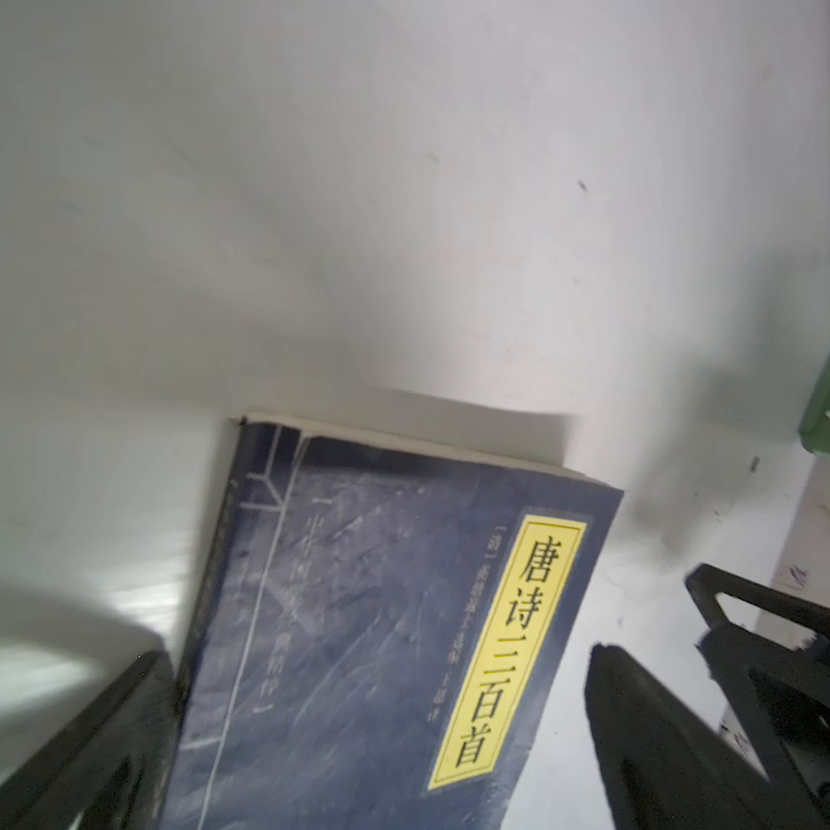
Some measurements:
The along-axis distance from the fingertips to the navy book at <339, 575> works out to 18 millimetres.
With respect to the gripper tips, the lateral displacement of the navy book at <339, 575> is 9 millimetres to the left.
